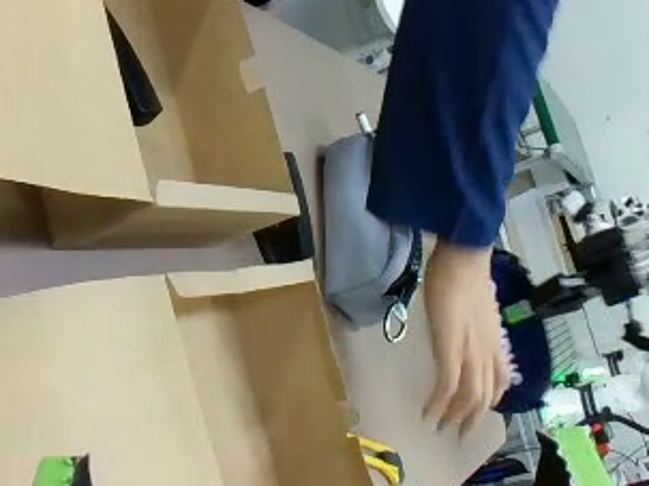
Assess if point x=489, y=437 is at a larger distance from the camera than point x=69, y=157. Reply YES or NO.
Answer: YES
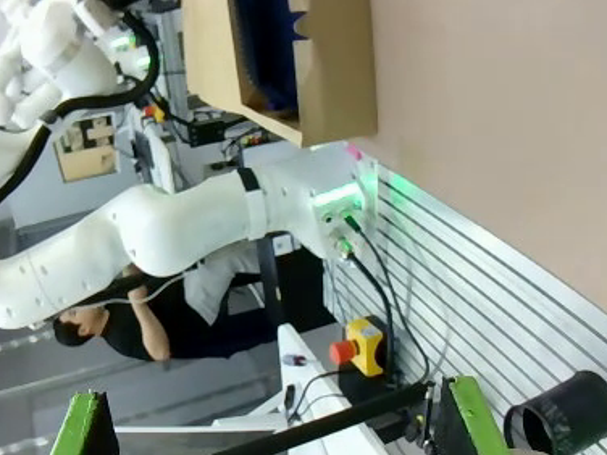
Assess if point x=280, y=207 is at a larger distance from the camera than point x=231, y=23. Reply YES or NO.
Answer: YES
